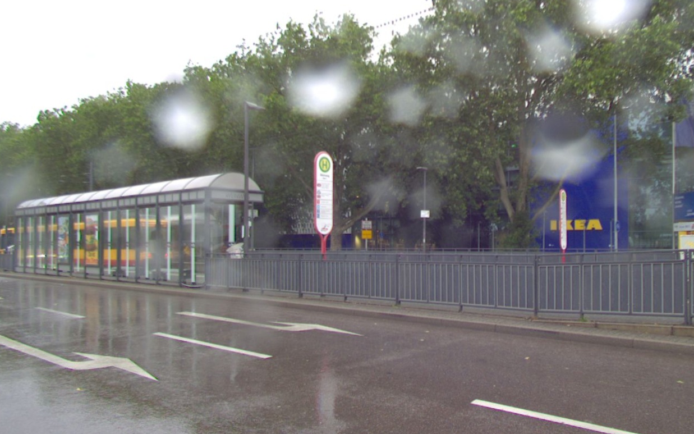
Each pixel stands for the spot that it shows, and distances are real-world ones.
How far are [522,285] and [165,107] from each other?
44.5 meters

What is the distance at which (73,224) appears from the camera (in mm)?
22352

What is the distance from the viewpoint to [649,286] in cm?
708

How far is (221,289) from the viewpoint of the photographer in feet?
50.3

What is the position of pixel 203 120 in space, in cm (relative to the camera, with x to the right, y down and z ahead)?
(-1019, -676, 4180)

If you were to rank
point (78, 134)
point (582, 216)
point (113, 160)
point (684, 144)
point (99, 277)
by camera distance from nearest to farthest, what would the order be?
point (99, 277) < point (684, 144) < point (582, 216) < point (113, 160) < point (78, 134)

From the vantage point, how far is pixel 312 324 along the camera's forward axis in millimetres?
11871

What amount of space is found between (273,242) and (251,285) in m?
58.2

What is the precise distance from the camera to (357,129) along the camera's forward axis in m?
44.7

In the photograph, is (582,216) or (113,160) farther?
(113,160)

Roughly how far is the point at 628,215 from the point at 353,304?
5106 centimetres

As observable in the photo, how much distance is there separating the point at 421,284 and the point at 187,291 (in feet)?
25.7

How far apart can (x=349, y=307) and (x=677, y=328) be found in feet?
18.9

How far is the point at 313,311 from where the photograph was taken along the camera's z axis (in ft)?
36.0

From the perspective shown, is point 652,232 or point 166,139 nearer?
point 652,232

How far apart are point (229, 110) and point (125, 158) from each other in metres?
24.5

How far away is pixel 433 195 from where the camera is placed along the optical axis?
150ft

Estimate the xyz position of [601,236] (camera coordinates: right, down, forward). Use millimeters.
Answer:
(26223, 1950, 55404)

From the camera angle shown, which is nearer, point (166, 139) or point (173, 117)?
point (173, 117)

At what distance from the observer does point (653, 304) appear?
7047 mm

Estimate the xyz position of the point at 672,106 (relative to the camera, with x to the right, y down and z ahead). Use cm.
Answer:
(1564, -515, 2559)

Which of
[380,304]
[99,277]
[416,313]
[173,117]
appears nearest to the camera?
[416,313]

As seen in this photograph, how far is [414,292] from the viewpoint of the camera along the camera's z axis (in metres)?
10.0
